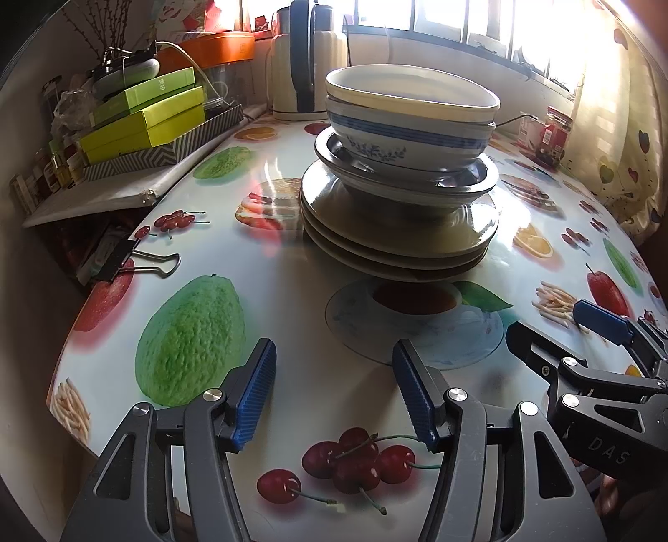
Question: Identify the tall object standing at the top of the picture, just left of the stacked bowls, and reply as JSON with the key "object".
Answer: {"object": "electric kettle"}

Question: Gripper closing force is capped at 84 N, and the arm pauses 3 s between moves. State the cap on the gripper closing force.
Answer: 84 N

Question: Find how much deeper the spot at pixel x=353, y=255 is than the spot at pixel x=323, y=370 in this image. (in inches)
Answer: Approximately 1.0 inches.

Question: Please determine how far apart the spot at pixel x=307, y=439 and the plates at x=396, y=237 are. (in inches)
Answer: Approximately 4.4 inches.

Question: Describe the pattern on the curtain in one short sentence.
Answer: The pale curtain is printed with small hearts.

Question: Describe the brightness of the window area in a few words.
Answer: Very bright and overexposed

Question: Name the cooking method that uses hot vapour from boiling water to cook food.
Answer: Steaming

